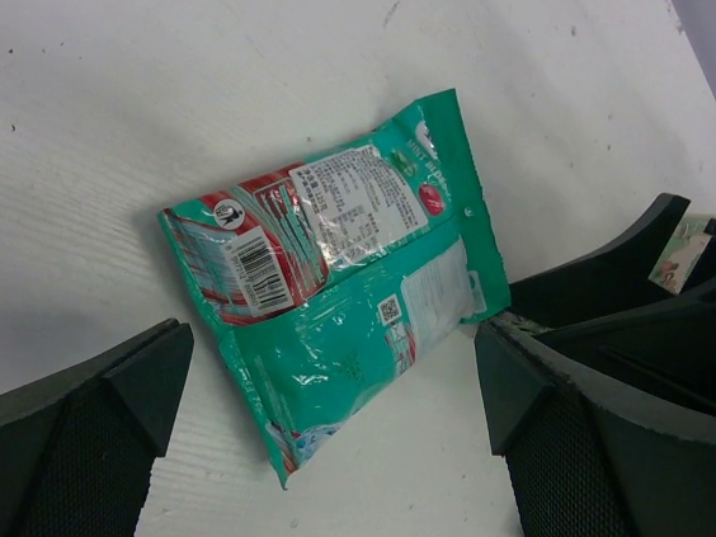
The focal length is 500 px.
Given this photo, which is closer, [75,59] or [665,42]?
[75,59]

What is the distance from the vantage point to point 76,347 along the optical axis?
180 mm

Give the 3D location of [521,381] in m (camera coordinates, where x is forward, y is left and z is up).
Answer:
(0.108, -0.036, -0.025)

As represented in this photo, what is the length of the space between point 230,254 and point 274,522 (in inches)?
5.35

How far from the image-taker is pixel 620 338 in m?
0.208

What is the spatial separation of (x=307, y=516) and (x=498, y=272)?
0.165 meters

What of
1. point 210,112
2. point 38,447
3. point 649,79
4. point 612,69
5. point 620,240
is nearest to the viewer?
point 38,447

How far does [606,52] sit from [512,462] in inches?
17.00

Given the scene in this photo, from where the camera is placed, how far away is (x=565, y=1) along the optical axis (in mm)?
384

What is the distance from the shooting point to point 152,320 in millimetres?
197

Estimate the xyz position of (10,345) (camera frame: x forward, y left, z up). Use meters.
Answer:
(0.167, 0.119, -0.027)

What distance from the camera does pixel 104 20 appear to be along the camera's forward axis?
181 mm

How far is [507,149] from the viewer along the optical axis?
1.128 feet

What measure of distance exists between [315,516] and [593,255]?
21.5 cm

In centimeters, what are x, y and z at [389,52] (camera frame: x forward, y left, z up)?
(27.0, -1.7, 11.8)

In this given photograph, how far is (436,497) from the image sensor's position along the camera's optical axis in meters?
0.310

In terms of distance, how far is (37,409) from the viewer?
7.9 centimetres

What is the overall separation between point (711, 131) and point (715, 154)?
0.031 metres

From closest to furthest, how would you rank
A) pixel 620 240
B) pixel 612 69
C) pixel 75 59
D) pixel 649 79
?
1. pixel 75 59
2. pixel 620 240
3. pixel 612 69
4. pixel 649 79

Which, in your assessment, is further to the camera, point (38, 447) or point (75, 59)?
point (75, 59)

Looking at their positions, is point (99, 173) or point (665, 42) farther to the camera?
point (665, 42)

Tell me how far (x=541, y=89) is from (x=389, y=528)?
0.319 metres

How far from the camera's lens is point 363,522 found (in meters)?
0.272
